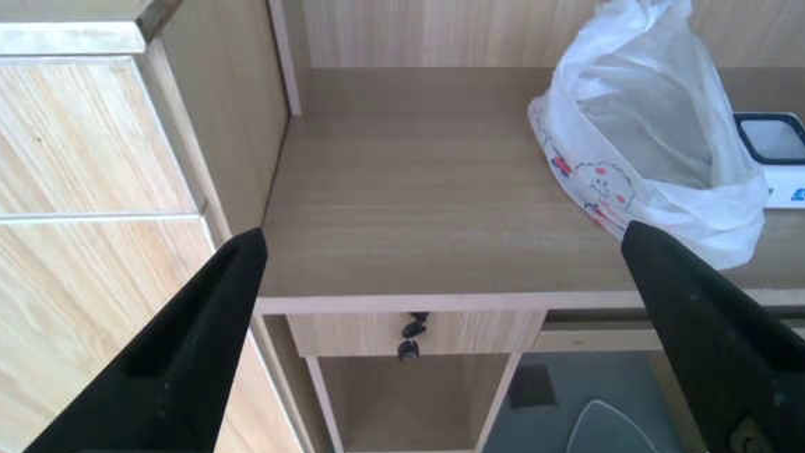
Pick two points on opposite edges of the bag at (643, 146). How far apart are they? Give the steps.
True span ~ 21.7 cm
Edges: (560, 184), (731, 107)
Span in pixels = sqrt((731 - 560)**2 + (184 - 107)**2) = 188 px
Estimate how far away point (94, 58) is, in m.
0.277
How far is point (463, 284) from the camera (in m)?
0.468
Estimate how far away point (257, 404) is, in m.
0.650
